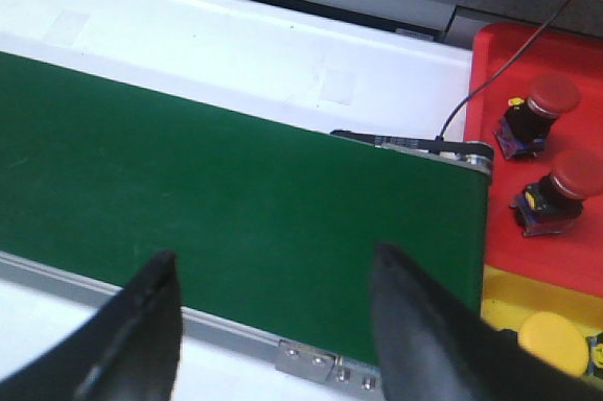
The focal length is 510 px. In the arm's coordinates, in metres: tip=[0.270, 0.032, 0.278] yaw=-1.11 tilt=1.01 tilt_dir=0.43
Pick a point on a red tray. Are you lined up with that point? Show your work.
Red tray: pixel (570, 259)
Where the gripper would land if lowered vertically: below the image
Gap right in the image ≈ 0.235 m
Gap up in the image ≈ 0.125 m
Image right, in the arm's axes = (cos(yaw), sin(yaw)) = (cos(-1.11), sin(-1.11)) = (0.445, -0.896)
Image up, in the arm's axes = (-sin(yaw), cos(yaw)) = (0.896, 0.445)
Move = gap right × image right + gap up × image up = 0.235 × (0.445, -0.896) + 0.125 × (0.896, 0.445) = (0.217, -0.155) m
Goal = tip + move = (0.270, 0.032) + (0.217, -0.155) = (0.487, -0.123) m
Distance to move = √(0.217² + (-0.155)²) = 0.267 m
Lined up (within 0.02 m)? 0.267 ≥ 0.02, so no
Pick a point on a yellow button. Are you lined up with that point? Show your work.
Yellow button: pixel (549, 335)
Where the gripper would land if lowered vertically: below the image
Gap right in the image ≈ 0.159 m
Gap up in the image ≈ 0.046 m
Image right, in the arm's axes = (cos(yaw), sin(yaw)) = (cos(-1.11), sin(-1.11)) = (0.445, -0.896)
Image up, in the arm's axes = (-sin(yaw), cos(yaw)) = (0.896, 0.445)
Move = gap right × image right + gap up × image up = 0.159 × (0.445, -0.896) + 0.046 × (0.896, 0.445) = (0.112, -0.122) m
Goal = tip + move = (0.270, 0.032) + (0.112, -0.122) = (0.382, -0.090) m
Distance to move = √(0.112² + (-0.122)²) = 0.166 m
Lined up (within 0.02 m)? 0.166 ≥ 0.02, so no
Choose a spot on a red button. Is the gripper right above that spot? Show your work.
Red button: pixel (553, 92)
Where the gripper would land if lowered vertically: below the image
Gap right in the image ≈ 0.218 m
Gap up in the image ≈ 0.223 m
Image right, in the arm's axes = (cos(yaw), sin(yaw)) = (cos(-1.11), sin(-1.11)) = (0.445, -0.896)
Image up, in the arm's axes = (-sin(yaw), cos(yaw)) = (0.896, 0.445)
Move = gap right × image right + gap up × image up = 0.218 × (0.445, -0.896) + 0.223 × (0.896, 0.445) = (0.297, -0.096) m
Goal = tip + move = (0.270, 0.032) + (0.297, -0.096) = (0.567, -0.064) m
Distance to move = √(0.297² + (-0.096)²) = 0.312 m
Lined up (within 0.02 m)? 0.312 ≥ 0.02, so no
